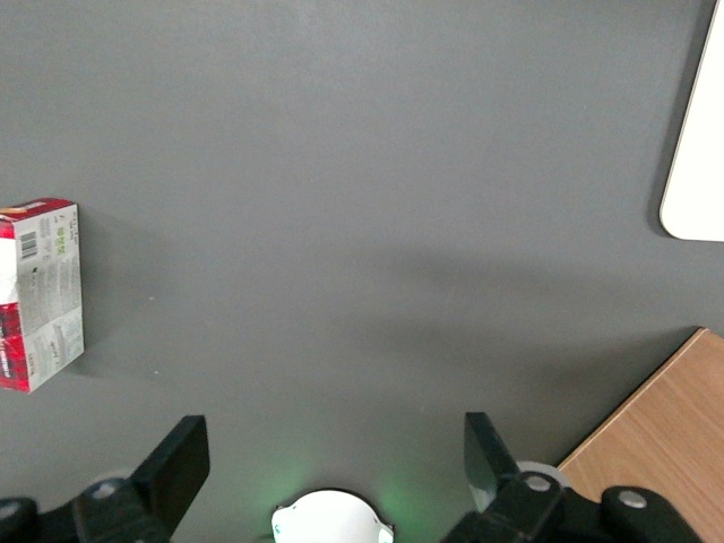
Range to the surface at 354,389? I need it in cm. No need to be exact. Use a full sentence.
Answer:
The surface at 354,389 is at a depth of 60cm.
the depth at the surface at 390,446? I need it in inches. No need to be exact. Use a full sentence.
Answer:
Seen from the camera, the surface at 390,446 lies at a depth of 25in.
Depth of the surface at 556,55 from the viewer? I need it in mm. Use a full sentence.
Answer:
From the viewpoint of this photo, the surface at 556,55 is 453mm away.
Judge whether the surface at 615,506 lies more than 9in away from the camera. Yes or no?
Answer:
no
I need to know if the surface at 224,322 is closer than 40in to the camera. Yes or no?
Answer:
yes
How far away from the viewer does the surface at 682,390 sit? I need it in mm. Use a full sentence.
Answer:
The surface at 682,390 lies at roughly 513mm from the camera.
